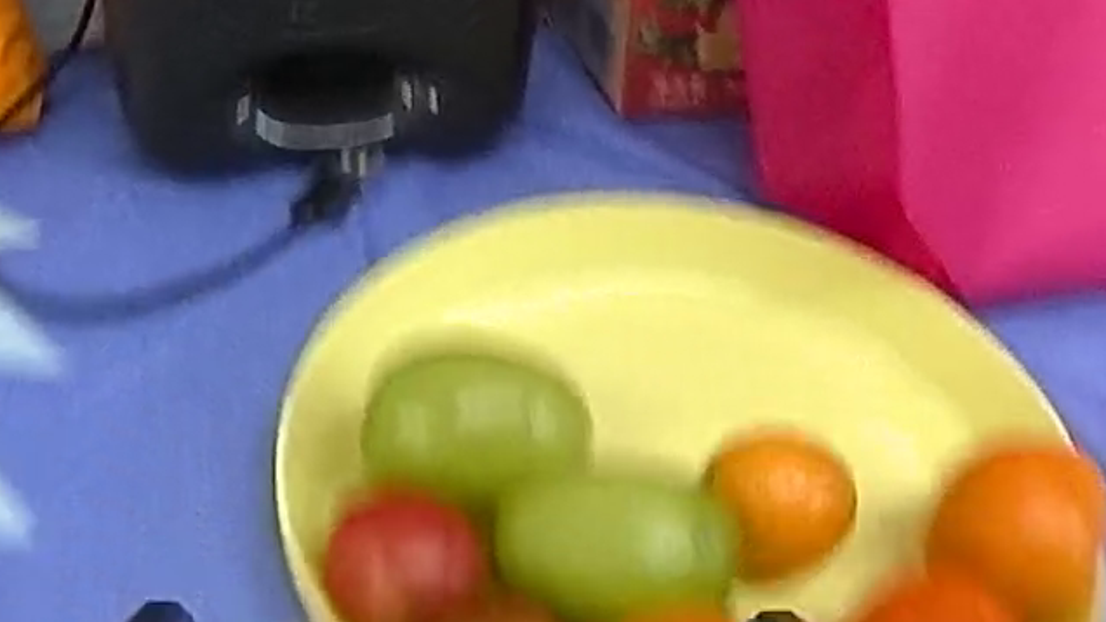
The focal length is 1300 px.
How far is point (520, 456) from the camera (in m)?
0.259
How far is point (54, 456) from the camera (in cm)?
28.8
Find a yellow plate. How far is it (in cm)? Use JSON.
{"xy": [783, 285], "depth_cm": 34.0}
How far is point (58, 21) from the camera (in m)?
0.439
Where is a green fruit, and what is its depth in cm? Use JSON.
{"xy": [472, 417], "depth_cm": 26.2}
